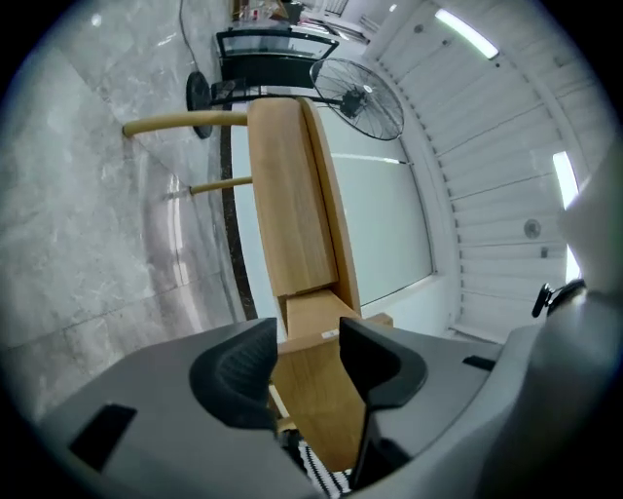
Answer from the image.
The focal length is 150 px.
Compute the depth of the surface at (409, 169) in camera coordinates. A rough figure will do. 2.0 m
I'd like the distance from the camera to the surface at (353, 136). A rough figure will do. 1.8 m
What's the z-distance of the surface at (421, 324) from the camera? A rough figure will do. 1.6 m
Please determine whether the surface at (217, 215) is closer to the camera than the surface at (436, 163). Answer yes or no. yes
What's the camera's distance to the surface at (400, 147)? A rough figure will do. 2.0 m
